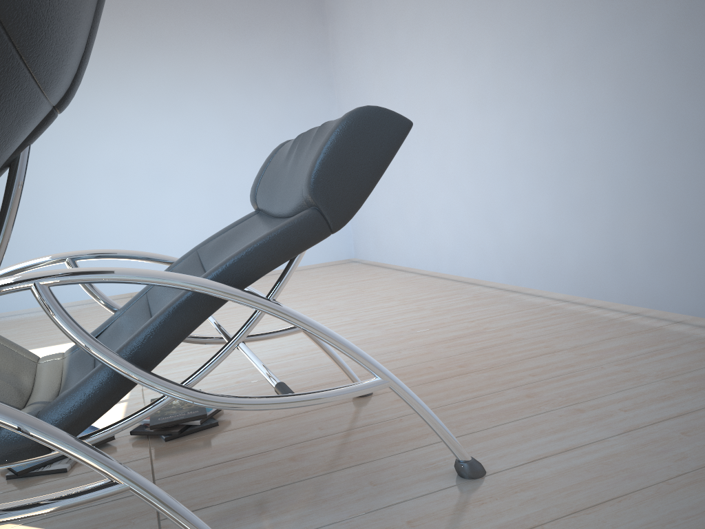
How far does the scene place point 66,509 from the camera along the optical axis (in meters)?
1.03

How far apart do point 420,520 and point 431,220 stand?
361cm

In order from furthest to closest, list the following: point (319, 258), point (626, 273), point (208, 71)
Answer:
1. point (319, 258)
2. point (208, 71)
3. point (626, 273)

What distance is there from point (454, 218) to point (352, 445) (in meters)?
2.91

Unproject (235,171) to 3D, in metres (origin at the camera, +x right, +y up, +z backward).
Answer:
(-1.17, 0.93, -6.11)

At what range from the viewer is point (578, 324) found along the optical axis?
293cm

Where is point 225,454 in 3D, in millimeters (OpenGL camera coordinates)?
(-391, -586, -1878)

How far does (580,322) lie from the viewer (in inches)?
117

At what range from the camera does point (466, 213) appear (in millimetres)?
4340

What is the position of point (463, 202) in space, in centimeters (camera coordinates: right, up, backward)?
(79, 44, -436)

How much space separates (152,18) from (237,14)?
807 mm

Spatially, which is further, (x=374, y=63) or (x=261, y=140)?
(x=261, y=140)

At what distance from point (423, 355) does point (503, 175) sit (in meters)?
1.63

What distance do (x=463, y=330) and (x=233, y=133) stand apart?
12.6 ft

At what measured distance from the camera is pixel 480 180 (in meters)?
4.11

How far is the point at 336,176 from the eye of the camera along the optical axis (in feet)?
4.63

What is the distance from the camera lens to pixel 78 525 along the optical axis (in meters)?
1.54

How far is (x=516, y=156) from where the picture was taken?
3.70 m

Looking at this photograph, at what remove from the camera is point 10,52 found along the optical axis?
0.52 metres

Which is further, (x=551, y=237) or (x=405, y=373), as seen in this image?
(x=551, y=237)

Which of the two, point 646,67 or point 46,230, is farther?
point 46,230

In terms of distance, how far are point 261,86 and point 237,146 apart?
66cm

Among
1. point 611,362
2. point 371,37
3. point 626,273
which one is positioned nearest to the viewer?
point 611,362
